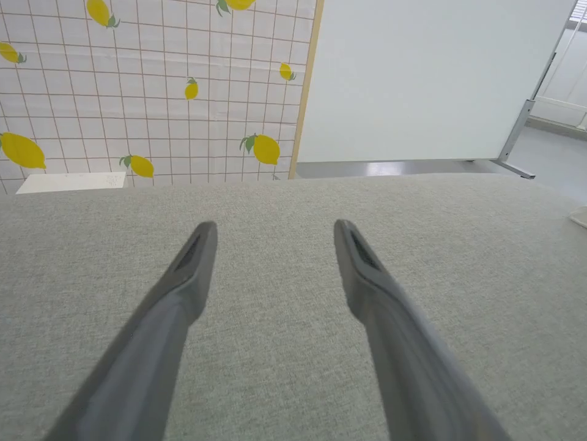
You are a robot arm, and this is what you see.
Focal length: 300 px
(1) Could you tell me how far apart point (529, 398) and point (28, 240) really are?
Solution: 13.2 inches
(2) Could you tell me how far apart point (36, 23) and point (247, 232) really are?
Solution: 26.2 inches
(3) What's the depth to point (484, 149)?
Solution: 58.0 inches
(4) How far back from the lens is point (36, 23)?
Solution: 20.1 inches
